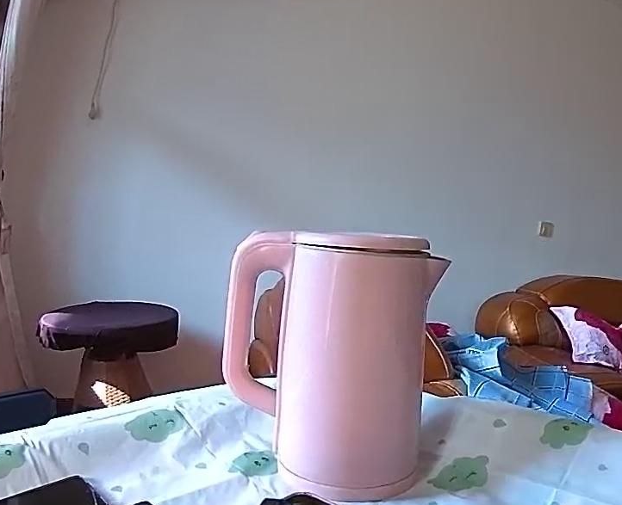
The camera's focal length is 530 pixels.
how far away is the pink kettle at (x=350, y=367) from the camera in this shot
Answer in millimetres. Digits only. 434
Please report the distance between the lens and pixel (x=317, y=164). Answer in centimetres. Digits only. 261.5
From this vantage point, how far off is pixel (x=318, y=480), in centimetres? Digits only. 43.5
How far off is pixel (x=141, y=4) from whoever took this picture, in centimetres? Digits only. 239.2
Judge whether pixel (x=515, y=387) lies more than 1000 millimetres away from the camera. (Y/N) Y.
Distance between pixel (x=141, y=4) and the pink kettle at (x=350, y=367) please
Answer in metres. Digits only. 2.570
